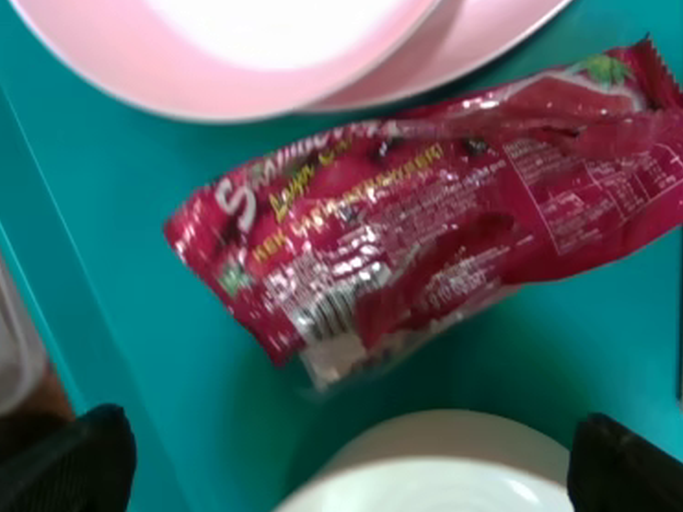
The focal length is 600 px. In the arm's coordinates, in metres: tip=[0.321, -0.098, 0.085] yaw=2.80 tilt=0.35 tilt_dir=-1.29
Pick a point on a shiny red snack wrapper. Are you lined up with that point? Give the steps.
Shiny red snack wrapper: at (370, 232)
Spot straight below the gripper: (404, 304)
Error right in the image ≈ -0.009 m
Error up in the image ≈ 0.020 m
Image right, in the arm's axes = (cos(yaw), sin(yaw)) = (cos(2.80), sin(2.80)) = (-0.942, 0.335)
Image up, in the arm's axes = (-sin(yaw), cos(yaw)) = (-0.335, -0.942)
Move = error right · image right + error up · image up = -0.009 · (-0.942, 0.335) + 0.020 · (-0.335, -0.942) = (0.002, -0.022) m
Target = tip + move = (0.321, -0.098) + (0.002, -0.022) = (0.323, -0.120) m
Length of the move = √(0.002² + (-0.022)²) = 0.022 m
Lined up (within 0.02 m)? 0.022 ≥ 0.02, so no
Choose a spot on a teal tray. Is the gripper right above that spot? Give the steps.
Teal tray: at (83, 168)
Spot straight below the gripper: (404, 304)
Error right in the image ≈ -0.109 m
Error up in the image ≈ 0.034 m
Image right, in the arm's axes = (cos(yaw), sin(yaw)) = (cos(2.80), sin(2.80)) = (-0.942, 0.335)
Image up, in the arm's axes = (-sin(yaw), cos(yaw)) = (-0.335, -0.942)
Move = error right · image right + error up · image up = -0.109 · (-0.942, 0.335) + 0.034 · (-0.335, -0.942) = (0.091, -0.069) m
Target = tip + move = (0.321, -0.098) + (0.091, -0.069) = (0.412, -0.167) m
Length of the move = √(0.091² + (-0.069)²) = 0.114 m
Lined up (within 0.02 m)? 0.114 ≥ 0.02, so no
